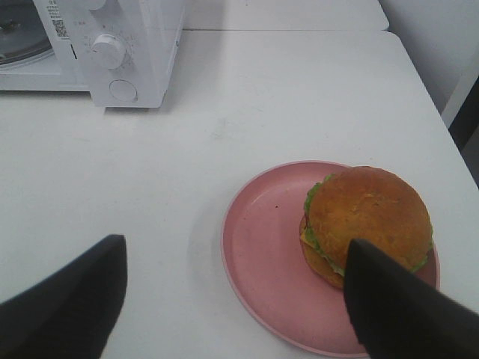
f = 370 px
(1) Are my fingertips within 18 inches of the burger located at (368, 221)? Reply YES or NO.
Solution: YES
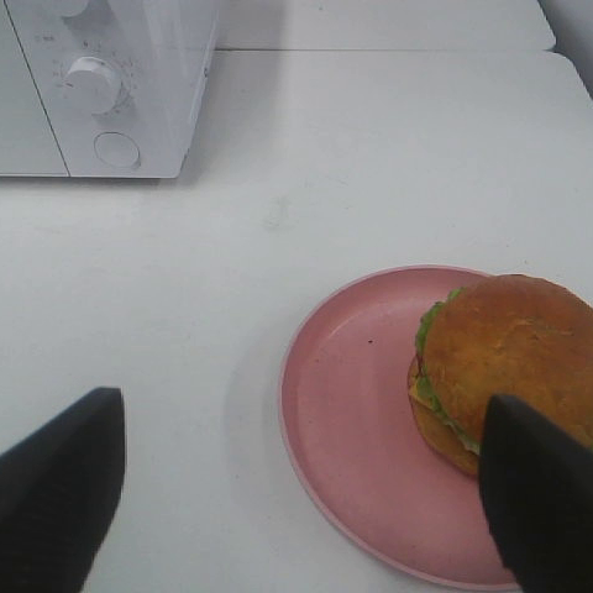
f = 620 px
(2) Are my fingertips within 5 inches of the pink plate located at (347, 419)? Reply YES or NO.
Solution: NO
